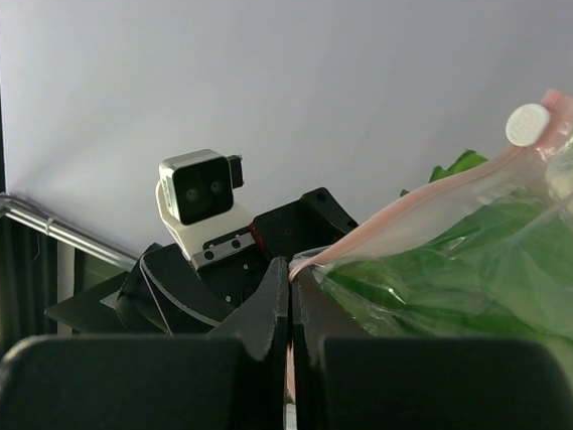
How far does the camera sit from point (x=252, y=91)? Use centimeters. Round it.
58 centimeters
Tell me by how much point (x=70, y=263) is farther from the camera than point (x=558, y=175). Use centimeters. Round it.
236 centimeters
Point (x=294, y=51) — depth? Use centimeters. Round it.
53 centimeters
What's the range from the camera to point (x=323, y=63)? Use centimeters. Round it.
53 centimeters
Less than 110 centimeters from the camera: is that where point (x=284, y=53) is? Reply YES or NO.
YES
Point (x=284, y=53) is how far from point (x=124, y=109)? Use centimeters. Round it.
29 centimeters
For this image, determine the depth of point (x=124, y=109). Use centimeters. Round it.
65 centimeters
